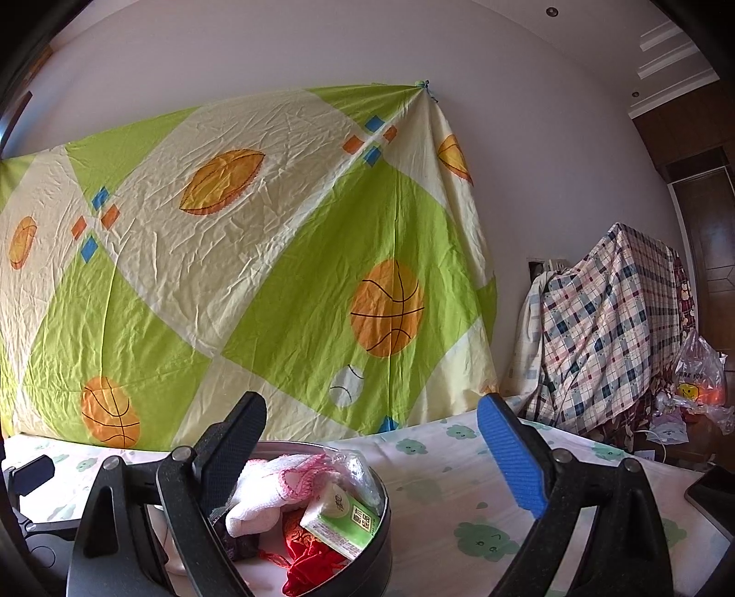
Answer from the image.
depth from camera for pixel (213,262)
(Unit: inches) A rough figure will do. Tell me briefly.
Pixel (213,262) sits 15 in from the camera.
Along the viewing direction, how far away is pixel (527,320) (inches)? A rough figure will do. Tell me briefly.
Pixel (527,320) lies at roughly 21 in from the camera.
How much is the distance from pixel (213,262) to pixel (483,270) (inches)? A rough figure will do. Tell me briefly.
The distance of pixel (213,262) from pixel (483,270) is about 19 in.
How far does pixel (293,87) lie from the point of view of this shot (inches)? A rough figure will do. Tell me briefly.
The camera depth at pixel (293,87) is 17 in.
